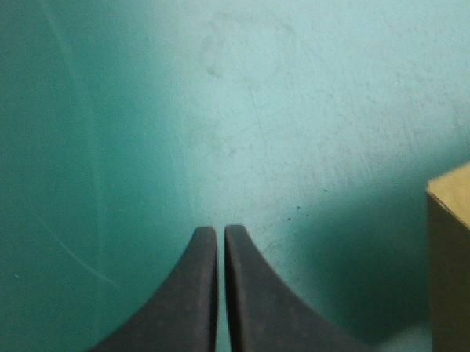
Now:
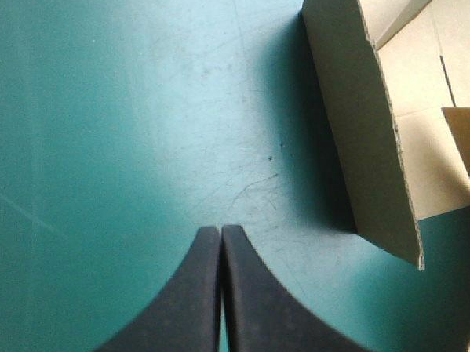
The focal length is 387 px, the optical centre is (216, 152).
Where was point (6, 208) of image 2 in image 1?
[77, 266]
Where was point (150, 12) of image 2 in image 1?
[186, 106]
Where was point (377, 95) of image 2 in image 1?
moved
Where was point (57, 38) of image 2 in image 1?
[117, 131]
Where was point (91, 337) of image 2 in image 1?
out of view
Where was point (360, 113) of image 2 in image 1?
moved
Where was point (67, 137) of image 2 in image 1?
[123, 208]
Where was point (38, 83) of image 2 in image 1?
[103, 166]
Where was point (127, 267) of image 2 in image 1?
hidden
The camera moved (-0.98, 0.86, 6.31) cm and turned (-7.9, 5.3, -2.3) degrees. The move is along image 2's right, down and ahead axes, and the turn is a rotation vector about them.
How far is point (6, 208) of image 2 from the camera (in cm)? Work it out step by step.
Same point in image 1: (77, 266)
Lens distortion: small
Corrected for the turn = (77, 266) rotated by (7.9, -5.3, 2.3) degrees = (36, 207)
Disparity in x = 36 − 6 = 30 px
Pixels from centre = 36 − 216 = -180 px
Depth = (focal length × move right − pixels from centre × move ahead) / disparity = (387 × (-0.98) − (-180) × 6.31) / 30 = (-379.26 − (-1135.8)) / 30 = 756.54 / 30 = 25.2 cm
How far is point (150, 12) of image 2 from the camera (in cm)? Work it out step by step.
Same point in image 1: (186, 106)
Lens distortion: small
Corrected for the turn = (186, 106) rotated by (7.9, -5.3, 2.3) degrees = (151, 48)
Disparity in y = 48 − 12 = 36 px
Pixels from centre = 48 − 152 = -104 px
Depth = (focal length × move down − pixels from centre × move ahead) / disparity = (387 × 0.86 − (-104) × 6.31) / 36 = (332.82 − (-656.24)) / 36 = 989.06 / 36 = 27.5 cm
